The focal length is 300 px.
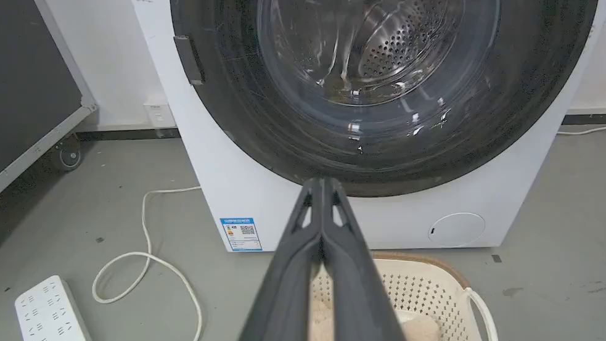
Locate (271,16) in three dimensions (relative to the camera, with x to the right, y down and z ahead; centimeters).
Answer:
(-4.2, -20.2, 39.7)

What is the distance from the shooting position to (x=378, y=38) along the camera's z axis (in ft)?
1.386

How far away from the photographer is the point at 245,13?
0.383 meters

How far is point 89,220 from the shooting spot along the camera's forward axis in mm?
880

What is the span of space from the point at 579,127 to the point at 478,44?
92.7 centimetres

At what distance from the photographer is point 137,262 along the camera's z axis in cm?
74.2

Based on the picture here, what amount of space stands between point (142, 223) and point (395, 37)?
0.777 m

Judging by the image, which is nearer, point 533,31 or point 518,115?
point 533,31

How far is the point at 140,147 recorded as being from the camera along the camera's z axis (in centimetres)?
116.9

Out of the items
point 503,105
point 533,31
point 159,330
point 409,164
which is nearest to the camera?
point 533,31

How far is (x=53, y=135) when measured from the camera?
0.972 metres

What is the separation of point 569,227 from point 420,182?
0.518 meters

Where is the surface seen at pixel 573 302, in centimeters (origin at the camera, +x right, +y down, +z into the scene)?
(53.0, 26.1, 52.9)

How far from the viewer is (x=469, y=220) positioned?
56.9 cm

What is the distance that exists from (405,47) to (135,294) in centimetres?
72.1

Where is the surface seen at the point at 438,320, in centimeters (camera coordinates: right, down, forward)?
(23.6, 26.4, 50.5)

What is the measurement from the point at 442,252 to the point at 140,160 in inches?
39.65

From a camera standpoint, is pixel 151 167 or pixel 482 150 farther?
pixel 151 167

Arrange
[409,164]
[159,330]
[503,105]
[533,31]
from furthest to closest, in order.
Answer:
[159,330], [409,164], [503,105], [533,31]

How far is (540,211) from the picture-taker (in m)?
0.711

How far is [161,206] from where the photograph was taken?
2.914 feet

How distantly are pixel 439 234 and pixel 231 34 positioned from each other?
528mm
